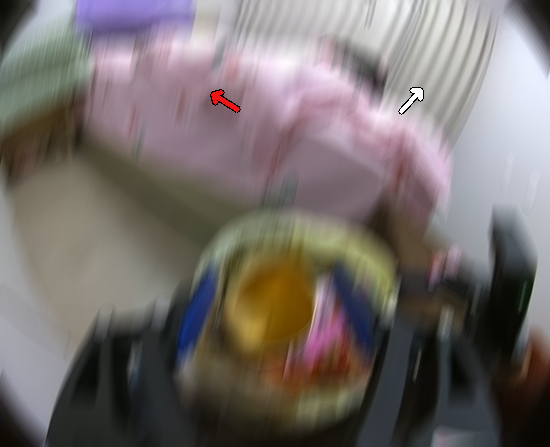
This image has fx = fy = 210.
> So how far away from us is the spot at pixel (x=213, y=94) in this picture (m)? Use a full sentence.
Relative to the camera, the spot at pixel (x=213, y=94) sits at a depth of 0.379 m.
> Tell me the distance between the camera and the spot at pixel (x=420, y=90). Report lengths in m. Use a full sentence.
Along the camera's viewing axis, the spot at pixel (x=420, y=90) is 1.400 m out.
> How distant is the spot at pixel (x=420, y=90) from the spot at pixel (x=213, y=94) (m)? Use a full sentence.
A string stretched from the spot at pixel (x=213, y=94) to the spot at pixel (x=420, y=90) would measure 2.128 m.
